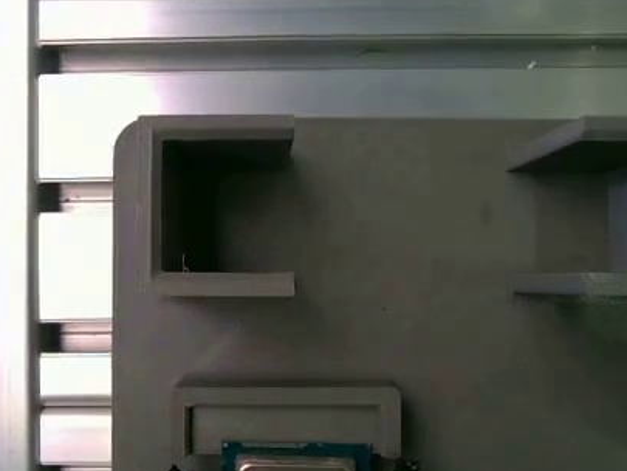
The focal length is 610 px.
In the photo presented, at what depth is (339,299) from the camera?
0.17 metres

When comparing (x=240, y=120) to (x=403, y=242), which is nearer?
(x=240, y=120)

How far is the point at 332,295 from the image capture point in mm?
167

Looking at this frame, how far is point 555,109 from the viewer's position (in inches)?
7.18

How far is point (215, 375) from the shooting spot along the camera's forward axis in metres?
0.16

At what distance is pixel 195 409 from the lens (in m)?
0.15

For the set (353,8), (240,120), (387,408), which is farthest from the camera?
(353,8)

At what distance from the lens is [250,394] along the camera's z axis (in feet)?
0.50

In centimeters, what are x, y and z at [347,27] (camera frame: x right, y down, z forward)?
(1.0, -6.0, 17.9)

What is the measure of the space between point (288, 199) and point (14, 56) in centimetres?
9.0

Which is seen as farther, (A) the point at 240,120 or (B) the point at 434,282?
(B) the point at 434,282

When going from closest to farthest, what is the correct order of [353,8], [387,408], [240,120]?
[240,120], [387,408], [353,8]

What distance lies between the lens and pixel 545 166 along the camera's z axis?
16.4 centimetres

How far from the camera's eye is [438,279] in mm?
170

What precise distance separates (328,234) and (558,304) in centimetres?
6.5

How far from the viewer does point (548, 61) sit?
0.18 meters

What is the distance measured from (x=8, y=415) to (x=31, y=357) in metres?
0.02

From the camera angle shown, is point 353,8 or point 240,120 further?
point 353,8

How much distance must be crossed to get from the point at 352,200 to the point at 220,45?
59 millimetres

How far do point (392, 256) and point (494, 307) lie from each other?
31 millimetres

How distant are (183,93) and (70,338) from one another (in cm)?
7.7

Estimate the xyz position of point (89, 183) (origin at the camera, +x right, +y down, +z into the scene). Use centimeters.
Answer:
(-6.4, -1.5, 17.1)

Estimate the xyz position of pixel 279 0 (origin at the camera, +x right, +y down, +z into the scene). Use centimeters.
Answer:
(-1.0, -6.8, 17.8)
